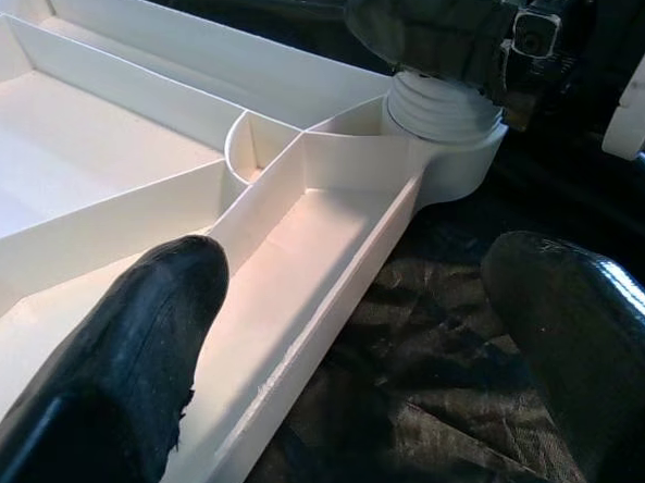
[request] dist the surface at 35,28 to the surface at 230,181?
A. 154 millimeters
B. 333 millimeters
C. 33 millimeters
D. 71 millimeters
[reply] A
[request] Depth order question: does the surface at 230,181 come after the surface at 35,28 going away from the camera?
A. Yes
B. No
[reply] B
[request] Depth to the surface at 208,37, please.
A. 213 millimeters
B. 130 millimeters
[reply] A
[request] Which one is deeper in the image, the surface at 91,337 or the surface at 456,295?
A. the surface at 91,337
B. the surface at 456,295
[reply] B
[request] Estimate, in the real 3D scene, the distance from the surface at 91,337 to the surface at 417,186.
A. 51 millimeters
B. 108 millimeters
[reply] B
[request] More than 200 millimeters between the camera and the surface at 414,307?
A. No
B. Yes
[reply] A
